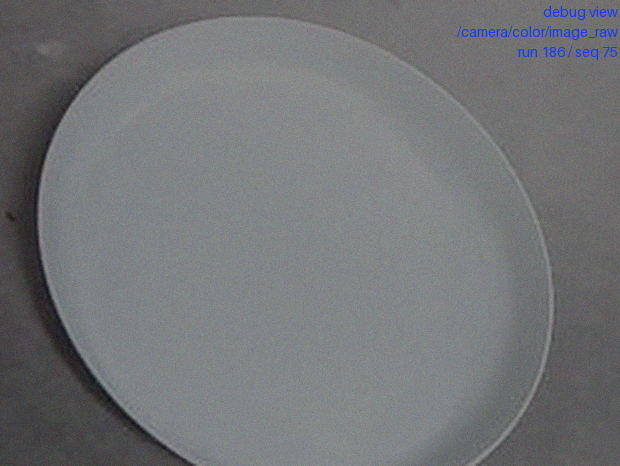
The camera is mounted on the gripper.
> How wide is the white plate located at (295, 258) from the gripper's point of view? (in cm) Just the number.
18.8
